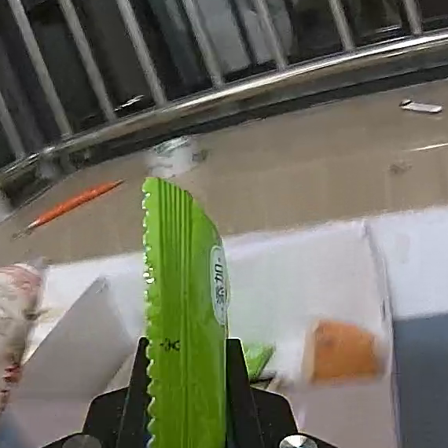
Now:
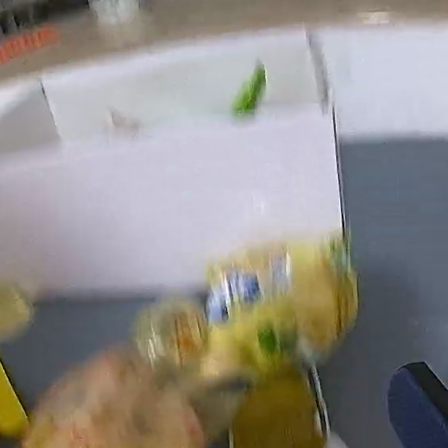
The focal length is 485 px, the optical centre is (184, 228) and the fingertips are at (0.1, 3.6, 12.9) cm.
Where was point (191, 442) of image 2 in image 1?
out of view
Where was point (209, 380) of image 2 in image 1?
out of view
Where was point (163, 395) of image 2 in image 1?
out of view
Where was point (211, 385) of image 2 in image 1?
out of view
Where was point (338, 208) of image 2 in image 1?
[394, 439]
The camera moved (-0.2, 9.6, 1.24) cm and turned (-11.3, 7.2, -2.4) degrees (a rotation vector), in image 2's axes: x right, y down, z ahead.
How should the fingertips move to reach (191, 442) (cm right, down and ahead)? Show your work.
Match in image 1: out of view, so can't triangulate
Depth ≈ 21.1 cm
Right of the camera ≈ 0.3 cm
Down from the camera ≈ 10.0 cm
From the fingertips = (right, down, depth) − fingertips = (0.3, 10.0, 21.1) − (0.1, 3.6, 12.9) = (0.2, 6.4, 8.2) cm
Between the fingers? no
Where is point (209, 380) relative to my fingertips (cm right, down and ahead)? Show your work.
Match in image 1: out of view, so can't triangulate
Depth ≈ 24.3 cm
Right of the camera ≈ 1.3 cm
Down from the camera ≈ 7.9 cm
From the fingertips = (right, down, depth) − fingertips = (1.3, 7.9, 24.3) − (0.1, 3.6, 12.9) = (1.2, 4.3, 11.4) cm
Between the fingers? no
